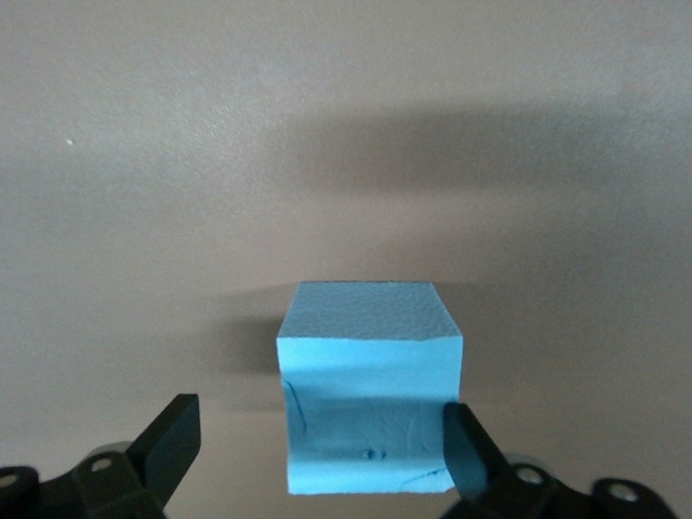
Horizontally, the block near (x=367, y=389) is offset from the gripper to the right.
